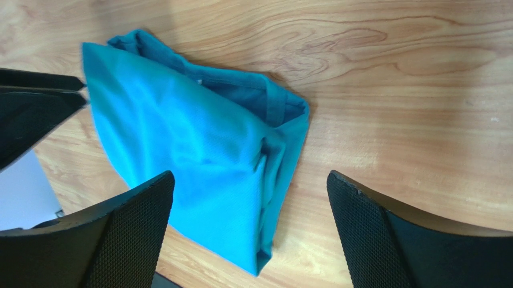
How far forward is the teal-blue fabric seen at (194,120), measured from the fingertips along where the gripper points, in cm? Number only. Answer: 4.7
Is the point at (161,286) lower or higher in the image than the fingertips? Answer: lower
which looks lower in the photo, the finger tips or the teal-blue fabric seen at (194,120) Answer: the finger tips
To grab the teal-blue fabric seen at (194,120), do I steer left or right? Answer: left
